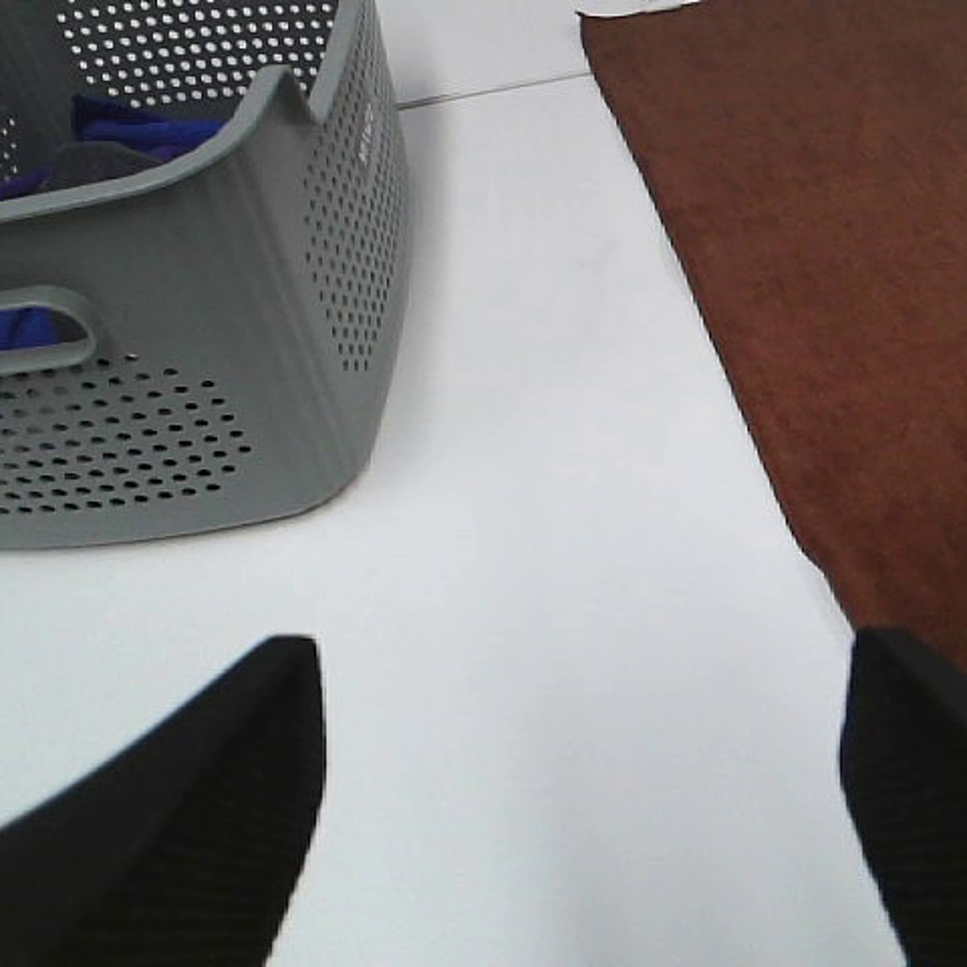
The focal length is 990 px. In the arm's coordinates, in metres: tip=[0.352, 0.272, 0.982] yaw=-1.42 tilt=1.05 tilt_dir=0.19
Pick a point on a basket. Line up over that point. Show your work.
Basket: at (162, 305)
Going straight down, the gripper lands: below the image
Offset right in the image ≈ -0.154 m
Offset up in the image ≈ 0.210 m
Image right, in the arm's axes = (cos(yaw), sin(yaw)) = (cos(-1.42), sin(-1.42)) = (0.150, -0.989)
Image up, in the arm's axes = (-sin(yaw), cos(yaw)) = (0.989, 0.150)
Move = offset right × image right + offset up × image up = -0.154 × (0.150, -0.989) + 0.210 × (0.989, 0.150) = (0.185, 0.184) m
Target = tip + move = (0.352, 0.272) + (0.185, 0.184) = (0.537, 0.456) m
Distance to move = √(0.185² + 0.184²) = 0.261 m
Lined up before the move (within 0.02 m)? 0.261 ≥ 0.02, so no
